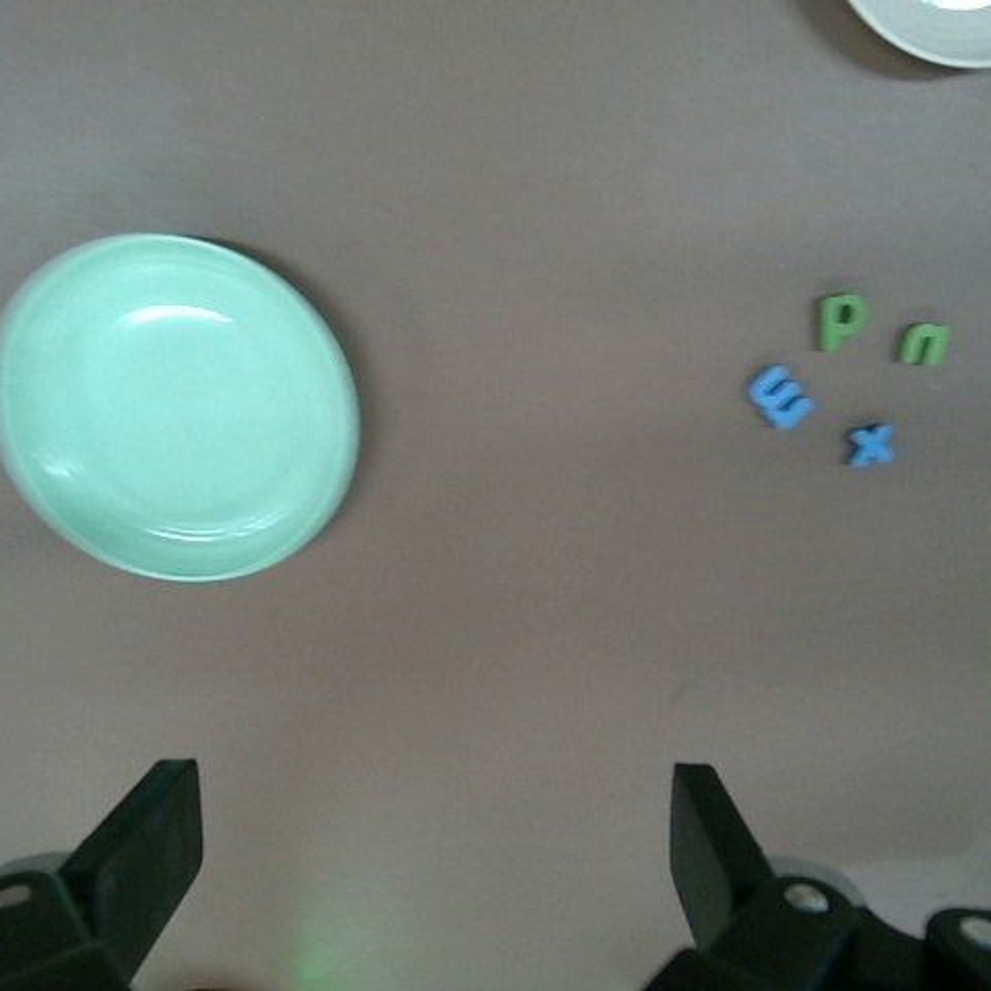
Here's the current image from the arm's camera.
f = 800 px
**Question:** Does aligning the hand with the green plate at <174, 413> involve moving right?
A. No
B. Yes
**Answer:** A.

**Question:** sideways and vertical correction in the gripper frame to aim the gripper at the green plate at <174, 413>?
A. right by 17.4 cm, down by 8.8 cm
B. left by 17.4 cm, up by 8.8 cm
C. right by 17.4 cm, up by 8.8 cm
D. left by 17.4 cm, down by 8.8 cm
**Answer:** B.

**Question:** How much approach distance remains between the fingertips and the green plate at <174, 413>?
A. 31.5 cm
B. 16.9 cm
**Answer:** A.

